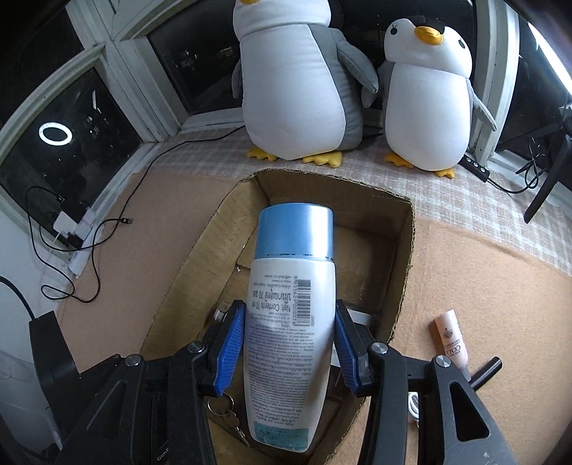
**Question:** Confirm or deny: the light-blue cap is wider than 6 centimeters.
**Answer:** nope

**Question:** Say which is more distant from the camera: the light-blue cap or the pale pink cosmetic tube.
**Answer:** the pale pink cosmetic tube

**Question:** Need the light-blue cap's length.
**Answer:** 4 centimeters

